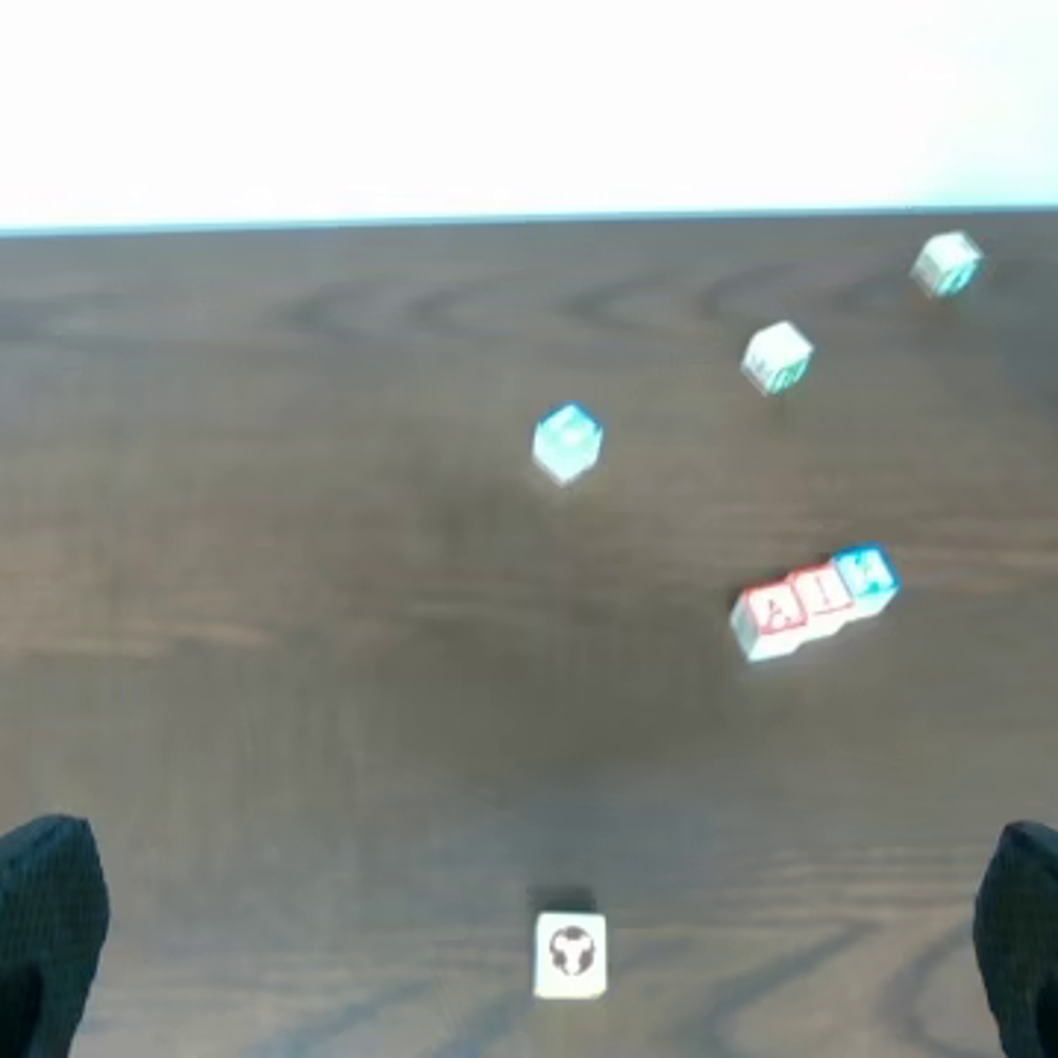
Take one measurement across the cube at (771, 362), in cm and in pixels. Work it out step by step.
True size ≈ 4.6 cm
Opposite edges: (752, 382), (802, 332)
Size in the image = √((802 − 752)² + (382 − 332)²) = 71 px
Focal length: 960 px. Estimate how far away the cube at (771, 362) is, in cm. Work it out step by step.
Depth = focal length × true size ÷ size in the image = 960 × 4.6 ÷ 71 = 62.2 cm
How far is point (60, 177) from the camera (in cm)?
69.7
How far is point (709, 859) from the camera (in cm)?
47.7
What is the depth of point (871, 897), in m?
0.471
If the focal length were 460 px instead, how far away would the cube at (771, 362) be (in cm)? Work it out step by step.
Depth = focal length × true size ÷ size in the image = 460 × 4.6 ÷ 71 = 29.8 cm
